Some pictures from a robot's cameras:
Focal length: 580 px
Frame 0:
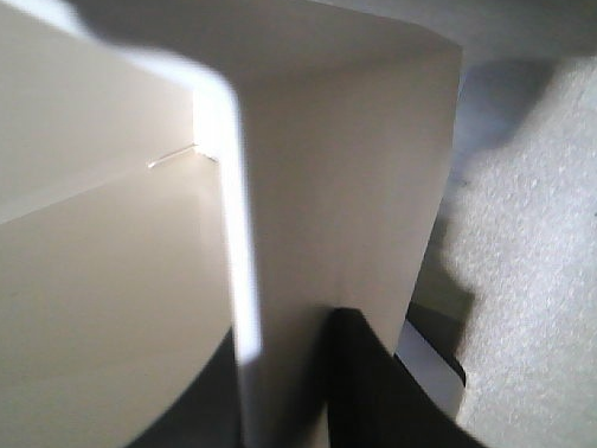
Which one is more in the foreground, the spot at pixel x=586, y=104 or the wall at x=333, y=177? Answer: The wall at x=333, y=177.
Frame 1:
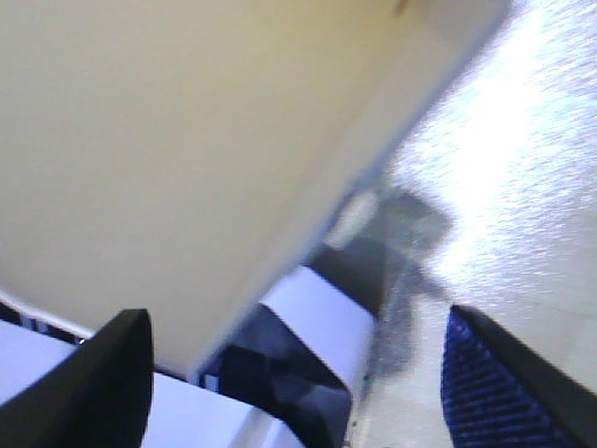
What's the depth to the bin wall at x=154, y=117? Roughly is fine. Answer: About 37 cm.
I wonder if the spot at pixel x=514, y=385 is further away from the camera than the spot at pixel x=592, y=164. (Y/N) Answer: N.
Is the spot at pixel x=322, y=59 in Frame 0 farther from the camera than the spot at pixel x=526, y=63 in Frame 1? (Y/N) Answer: N.
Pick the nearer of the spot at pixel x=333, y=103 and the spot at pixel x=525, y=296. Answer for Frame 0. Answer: The spot at pixel x=333, y=103.
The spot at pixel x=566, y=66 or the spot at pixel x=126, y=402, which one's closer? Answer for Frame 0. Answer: The spot at pixel x=126, y=402.
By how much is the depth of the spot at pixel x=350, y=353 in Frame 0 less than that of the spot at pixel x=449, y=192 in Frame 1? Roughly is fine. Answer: 61 cm.
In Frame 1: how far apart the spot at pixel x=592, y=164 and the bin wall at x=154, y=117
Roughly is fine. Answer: About 51 cm.
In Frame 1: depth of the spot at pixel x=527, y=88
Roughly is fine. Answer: About 65 cm.
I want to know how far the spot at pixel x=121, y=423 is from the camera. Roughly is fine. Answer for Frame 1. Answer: About 10 cm.
